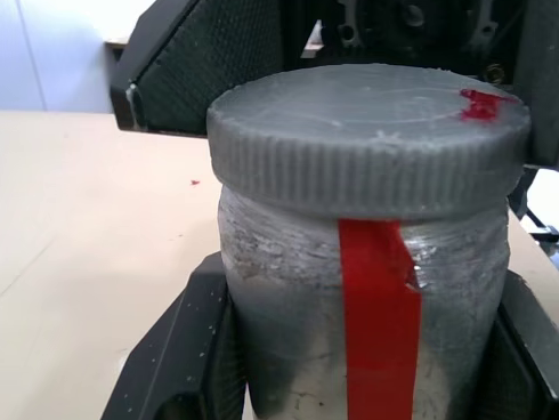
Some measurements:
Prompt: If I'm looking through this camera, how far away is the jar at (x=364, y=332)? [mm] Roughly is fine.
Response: 59 mm

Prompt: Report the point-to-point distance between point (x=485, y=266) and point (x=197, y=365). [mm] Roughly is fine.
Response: 42 mm

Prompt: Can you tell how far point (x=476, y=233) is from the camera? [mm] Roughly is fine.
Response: 59 mm

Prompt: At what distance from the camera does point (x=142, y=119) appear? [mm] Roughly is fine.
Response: 64 mm

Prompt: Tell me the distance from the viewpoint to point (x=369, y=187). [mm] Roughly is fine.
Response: 54 mm

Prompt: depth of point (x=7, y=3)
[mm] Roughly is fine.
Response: 804 mm

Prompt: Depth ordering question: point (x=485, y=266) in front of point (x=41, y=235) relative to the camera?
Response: yes

